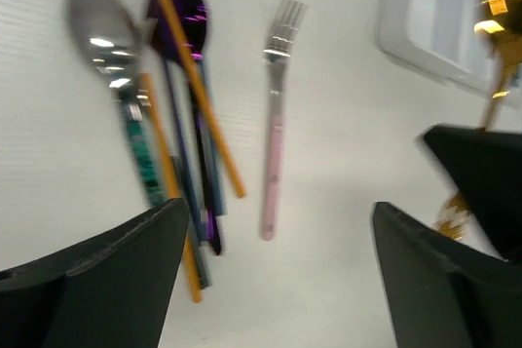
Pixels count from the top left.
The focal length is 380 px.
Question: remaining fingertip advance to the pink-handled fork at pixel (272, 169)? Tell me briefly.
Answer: 5.2 in forward.

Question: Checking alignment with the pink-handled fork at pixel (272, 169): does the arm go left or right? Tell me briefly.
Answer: Confirmed: left.

